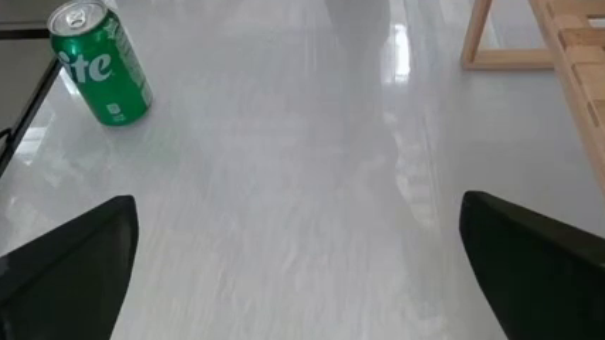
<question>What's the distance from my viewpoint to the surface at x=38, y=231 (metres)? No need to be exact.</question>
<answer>0.41 metres.</answer>
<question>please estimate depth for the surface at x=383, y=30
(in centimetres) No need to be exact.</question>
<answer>55 centimetres.</answer>
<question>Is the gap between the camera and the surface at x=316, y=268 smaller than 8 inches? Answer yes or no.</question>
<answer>No.</answer>
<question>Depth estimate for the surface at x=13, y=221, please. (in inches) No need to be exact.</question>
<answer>17 inches.</answer>
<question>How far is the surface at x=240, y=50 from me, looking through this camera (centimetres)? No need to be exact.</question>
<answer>55 centimetres.</answer>
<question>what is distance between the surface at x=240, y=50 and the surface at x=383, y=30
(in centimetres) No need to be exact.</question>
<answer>17 centimetres.</answer>
